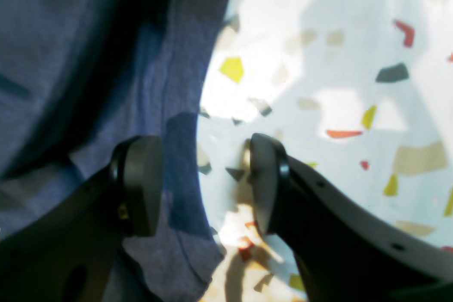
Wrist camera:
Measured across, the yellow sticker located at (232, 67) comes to 0.4 inches.
